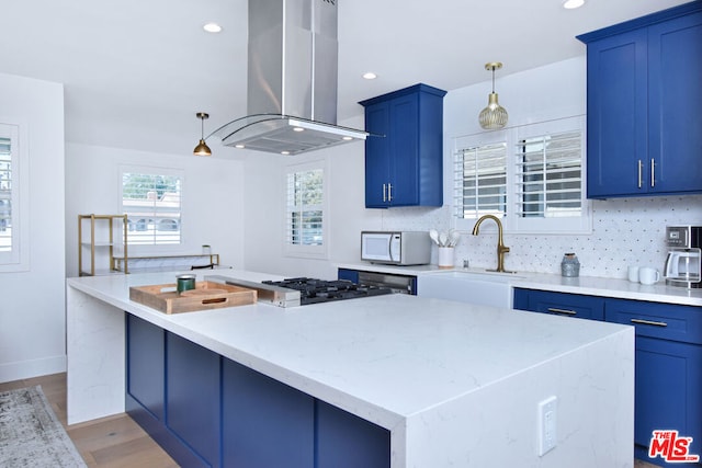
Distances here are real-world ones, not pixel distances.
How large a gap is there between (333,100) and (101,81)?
2538mm

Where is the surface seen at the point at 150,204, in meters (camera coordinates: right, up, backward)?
(-2.59, 0.38, -5.88)

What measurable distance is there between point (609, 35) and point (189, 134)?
4.63 meters

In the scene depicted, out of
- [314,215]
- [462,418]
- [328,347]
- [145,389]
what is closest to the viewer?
[462,418]

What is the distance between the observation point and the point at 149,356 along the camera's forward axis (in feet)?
8.59

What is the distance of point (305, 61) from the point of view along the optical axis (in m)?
2.21

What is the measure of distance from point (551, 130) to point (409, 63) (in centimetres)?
116

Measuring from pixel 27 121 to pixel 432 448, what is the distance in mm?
4217

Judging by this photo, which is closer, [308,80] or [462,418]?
[462,418]

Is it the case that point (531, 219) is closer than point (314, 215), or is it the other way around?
point (531, 219)

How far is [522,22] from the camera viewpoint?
2721 mm

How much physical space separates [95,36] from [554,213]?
3353 millimetres

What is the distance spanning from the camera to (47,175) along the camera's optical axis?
3.80 meters

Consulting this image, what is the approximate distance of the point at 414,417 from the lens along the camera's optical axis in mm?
765

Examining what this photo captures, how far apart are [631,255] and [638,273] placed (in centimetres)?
21

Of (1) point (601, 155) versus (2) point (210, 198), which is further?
(2) point (210, 198)

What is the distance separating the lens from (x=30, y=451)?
243 centimetres

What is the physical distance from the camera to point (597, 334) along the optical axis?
4.53ft

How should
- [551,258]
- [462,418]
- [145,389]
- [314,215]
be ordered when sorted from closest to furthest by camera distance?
[462,418], [145,389], [551,258], [314,215]

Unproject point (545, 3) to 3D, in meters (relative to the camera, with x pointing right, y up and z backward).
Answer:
(1.07, 1.26, -2.49)

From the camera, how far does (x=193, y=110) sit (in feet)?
15.5

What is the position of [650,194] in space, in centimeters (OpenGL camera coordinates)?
(174, 23, -264)

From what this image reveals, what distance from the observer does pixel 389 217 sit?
4.59m
